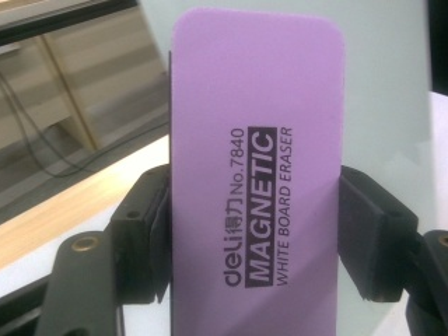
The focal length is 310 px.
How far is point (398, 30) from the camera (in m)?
0.21
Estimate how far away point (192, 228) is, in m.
0.08
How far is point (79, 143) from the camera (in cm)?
165.5
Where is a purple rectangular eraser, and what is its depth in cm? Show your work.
Location: (259, 60)
Edge pixels: (172, 172), (339, 172)
Span in pixels = 339 − 172 = 167 px
Physical span ≈ 4.4 cm
Depth = focal length × physical span / span in pixels = 310 × 4.4 / 167 = 8.2 cm
